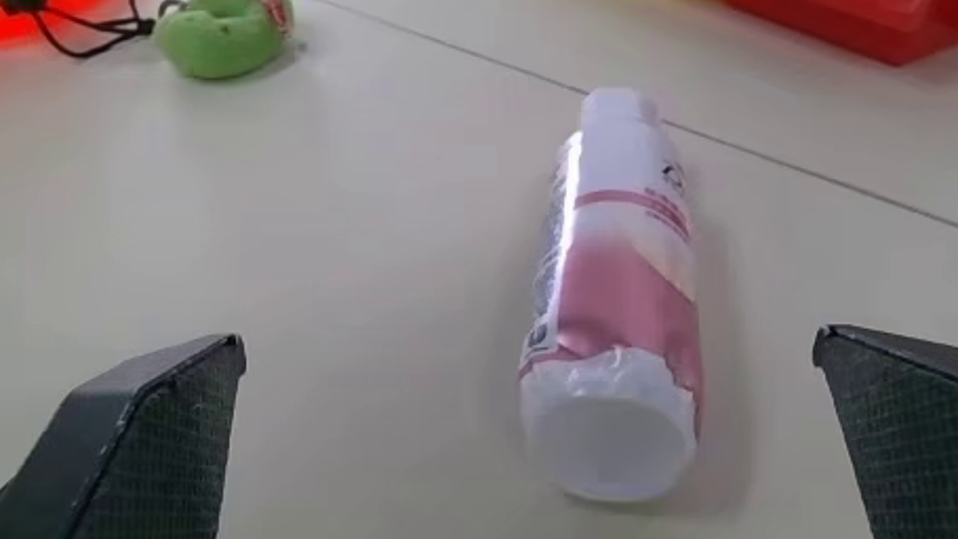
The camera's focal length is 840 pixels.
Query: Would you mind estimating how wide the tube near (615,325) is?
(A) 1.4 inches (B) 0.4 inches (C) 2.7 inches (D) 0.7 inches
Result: A
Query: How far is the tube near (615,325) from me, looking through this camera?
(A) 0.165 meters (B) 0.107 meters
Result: A
